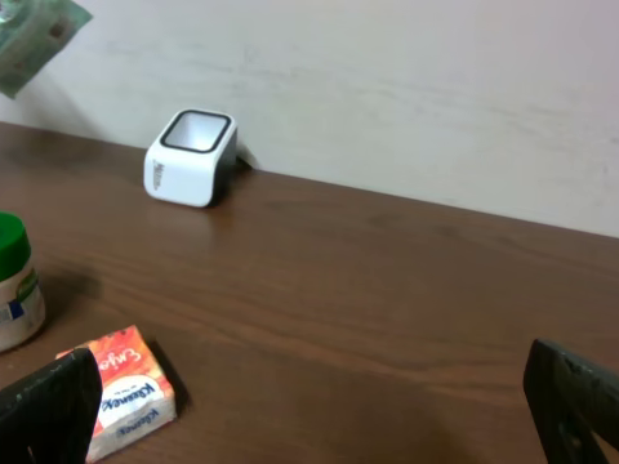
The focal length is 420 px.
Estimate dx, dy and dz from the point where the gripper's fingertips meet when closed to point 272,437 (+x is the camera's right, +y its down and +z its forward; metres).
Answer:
(-0.022, 0.094, 0.166)

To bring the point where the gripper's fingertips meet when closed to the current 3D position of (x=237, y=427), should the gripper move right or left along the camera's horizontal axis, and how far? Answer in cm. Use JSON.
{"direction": "left", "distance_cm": 4.4}

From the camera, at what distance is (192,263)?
1.341ft

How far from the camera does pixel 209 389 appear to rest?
28.6cm

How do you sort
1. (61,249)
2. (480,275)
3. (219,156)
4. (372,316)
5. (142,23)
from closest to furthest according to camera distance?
(372,316) < (61,249) < (480,275) < (219,156) < (142,23)

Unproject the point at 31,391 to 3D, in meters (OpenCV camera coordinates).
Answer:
(-0.049, 0.028, 0.072)

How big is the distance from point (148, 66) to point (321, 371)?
1.670 feet

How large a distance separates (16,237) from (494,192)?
0.554m

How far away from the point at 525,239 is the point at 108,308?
0.490 m

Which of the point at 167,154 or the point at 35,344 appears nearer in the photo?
the point at 35,344

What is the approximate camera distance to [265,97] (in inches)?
23.14

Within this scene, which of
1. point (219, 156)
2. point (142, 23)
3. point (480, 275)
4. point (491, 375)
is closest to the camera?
point (491, 375)

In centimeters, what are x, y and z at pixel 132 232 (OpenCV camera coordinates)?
(-18.9, 0.1, 44.4)

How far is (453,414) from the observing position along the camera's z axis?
0.958ft

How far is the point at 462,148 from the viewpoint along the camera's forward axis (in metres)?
0.567

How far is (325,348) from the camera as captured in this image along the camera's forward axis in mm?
331

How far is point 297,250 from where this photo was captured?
452 millimetres

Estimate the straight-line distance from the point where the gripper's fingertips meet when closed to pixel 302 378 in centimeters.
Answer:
22.0

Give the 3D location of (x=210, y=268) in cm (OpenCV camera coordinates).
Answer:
(-9.6, 3.6, 40.6)

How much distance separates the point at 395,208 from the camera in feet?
1.877

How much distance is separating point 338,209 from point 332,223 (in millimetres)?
40

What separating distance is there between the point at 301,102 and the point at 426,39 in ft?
0.587

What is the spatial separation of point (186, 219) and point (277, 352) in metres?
0.225

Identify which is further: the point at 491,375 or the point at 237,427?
the point at 491,375

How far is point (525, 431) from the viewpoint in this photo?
0.286m

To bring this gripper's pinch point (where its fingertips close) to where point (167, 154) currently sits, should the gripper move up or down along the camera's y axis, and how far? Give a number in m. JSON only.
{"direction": "up", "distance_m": 0.126}

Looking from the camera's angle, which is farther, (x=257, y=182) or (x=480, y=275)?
(x=257, y=182)
